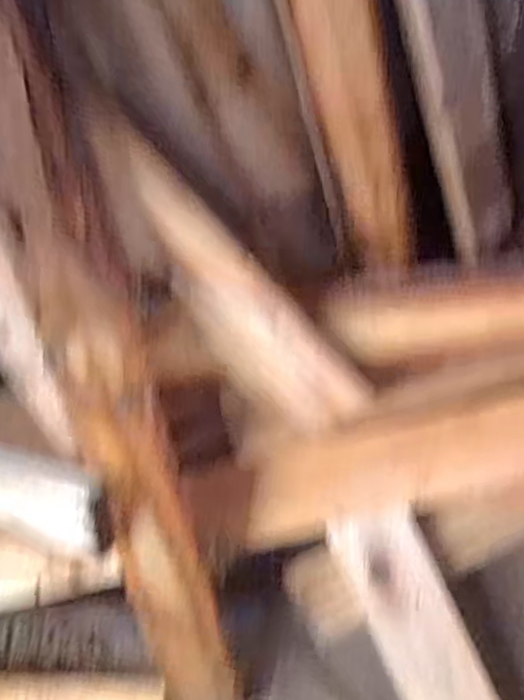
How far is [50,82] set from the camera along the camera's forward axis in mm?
330

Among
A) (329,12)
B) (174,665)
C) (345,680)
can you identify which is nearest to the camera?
(329,12)

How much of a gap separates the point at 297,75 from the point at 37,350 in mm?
218

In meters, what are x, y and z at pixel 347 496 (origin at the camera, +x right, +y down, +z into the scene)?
(0.062, 0.106, 0.461)

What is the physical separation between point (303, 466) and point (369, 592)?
4.27 inches

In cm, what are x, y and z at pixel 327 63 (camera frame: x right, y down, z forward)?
(4.0, -16.2, 40.1)

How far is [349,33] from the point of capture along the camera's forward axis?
0.39 m

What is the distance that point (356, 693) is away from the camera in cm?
48.4

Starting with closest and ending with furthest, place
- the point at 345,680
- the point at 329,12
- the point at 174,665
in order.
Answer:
1. the point at 329,12
2. the point at 174,665
3. the point at 345,680

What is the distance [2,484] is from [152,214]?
0.18 meters

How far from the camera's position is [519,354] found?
44.6cm

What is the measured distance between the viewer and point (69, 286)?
35.8 cm

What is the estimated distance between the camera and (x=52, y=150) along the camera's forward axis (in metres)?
0.34

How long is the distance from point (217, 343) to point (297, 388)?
0.06 metres

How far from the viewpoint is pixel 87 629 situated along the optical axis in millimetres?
513

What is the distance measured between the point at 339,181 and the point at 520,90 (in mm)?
187

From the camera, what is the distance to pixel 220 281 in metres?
0.39

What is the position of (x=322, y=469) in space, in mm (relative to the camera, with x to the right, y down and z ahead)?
(44, 87, 458)

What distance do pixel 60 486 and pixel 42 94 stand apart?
0.20 metres

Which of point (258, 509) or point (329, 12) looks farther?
point (258, 509)

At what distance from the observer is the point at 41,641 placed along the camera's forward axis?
1.676 ft

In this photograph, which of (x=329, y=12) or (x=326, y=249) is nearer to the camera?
(x=329, y=12)

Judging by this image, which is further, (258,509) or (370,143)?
(258,509)
